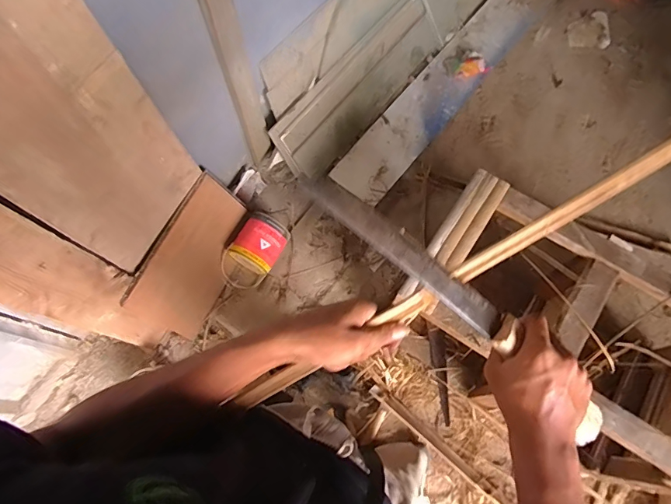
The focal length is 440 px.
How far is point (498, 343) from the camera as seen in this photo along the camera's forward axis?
1.405ft

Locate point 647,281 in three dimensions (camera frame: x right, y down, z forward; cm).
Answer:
(74.0, 7.1, 103.6)

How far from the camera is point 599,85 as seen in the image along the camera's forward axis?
5.945ft

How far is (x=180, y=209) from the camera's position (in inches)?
52.23

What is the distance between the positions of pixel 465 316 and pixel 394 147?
133.6cm

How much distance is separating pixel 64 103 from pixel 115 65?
131 mm

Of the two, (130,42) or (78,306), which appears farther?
(78,306)

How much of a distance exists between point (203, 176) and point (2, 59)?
2.118 ft

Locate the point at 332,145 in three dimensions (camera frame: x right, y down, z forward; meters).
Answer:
(-0.010, -0.402, 1.644)

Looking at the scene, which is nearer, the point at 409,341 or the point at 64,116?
the point at 64,116

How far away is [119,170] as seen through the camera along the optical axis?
1089 millimetres

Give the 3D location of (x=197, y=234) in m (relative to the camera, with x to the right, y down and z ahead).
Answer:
(-0.437, -0.055, 1.383)

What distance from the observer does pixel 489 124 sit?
5.713ft

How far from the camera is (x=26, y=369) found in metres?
1.343

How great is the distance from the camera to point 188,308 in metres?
1.432

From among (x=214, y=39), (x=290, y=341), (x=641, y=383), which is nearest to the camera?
(x=290, y=341)

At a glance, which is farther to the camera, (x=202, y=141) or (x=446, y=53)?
(x=446, y=53)

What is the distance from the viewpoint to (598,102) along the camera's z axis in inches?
69.91

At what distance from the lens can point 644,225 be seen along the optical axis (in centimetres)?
155.2

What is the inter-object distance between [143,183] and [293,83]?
0.619 m

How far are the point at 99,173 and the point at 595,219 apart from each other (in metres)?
1.580

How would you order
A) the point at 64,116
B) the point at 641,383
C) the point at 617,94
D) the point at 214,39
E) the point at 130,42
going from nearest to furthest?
the point at 64,116
the point at 130,42
the point at 214,39
the point at 641,383
the point at 617,94

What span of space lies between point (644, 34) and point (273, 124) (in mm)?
1662
